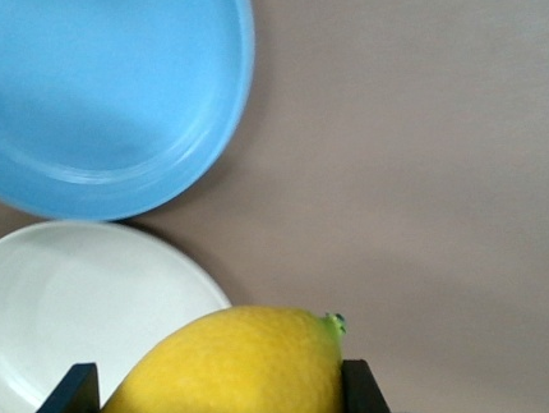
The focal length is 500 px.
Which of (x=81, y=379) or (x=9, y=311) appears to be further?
(x=9, y=311)

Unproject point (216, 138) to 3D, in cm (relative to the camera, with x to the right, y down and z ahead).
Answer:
(-3.3, -3.8, 27.6)

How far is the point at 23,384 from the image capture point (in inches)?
13.87

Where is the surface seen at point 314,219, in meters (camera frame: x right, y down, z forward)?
(0.024, 0.008, 0.305)

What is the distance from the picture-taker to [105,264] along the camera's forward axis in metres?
0.315

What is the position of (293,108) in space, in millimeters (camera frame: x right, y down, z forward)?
(10, -56, 279)

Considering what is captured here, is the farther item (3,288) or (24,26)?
(3,288)

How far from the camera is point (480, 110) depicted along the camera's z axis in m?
0.271

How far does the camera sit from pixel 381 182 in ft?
0.959

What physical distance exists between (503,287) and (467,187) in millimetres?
73

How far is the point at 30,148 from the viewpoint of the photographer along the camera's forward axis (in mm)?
294

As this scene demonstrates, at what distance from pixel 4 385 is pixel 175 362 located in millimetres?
286

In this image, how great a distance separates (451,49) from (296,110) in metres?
0.087

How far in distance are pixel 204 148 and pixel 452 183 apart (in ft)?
0.472

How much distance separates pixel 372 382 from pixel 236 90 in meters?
0.178

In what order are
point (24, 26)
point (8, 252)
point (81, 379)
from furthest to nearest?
1. point (8, 252)
2. point (24, 26)
3. point (81, 379)

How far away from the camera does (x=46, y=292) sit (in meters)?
0.327

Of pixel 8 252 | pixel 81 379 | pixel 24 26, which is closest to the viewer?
pixel 81 379

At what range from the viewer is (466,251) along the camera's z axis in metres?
0.305

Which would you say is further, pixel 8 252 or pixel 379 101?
pixel 8 252

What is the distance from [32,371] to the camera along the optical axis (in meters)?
0.351

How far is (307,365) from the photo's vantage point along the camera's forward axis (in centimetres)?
13.5

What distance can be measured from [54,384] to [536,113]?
0.361 meters
